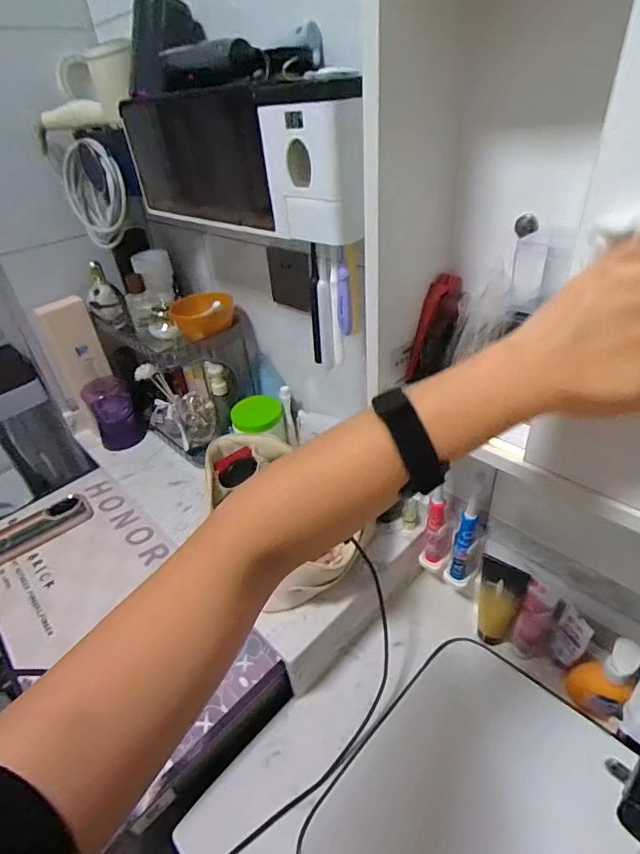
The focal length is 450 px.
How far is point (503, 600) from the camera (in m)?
0.61
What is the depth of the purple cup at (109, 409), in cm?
86.5
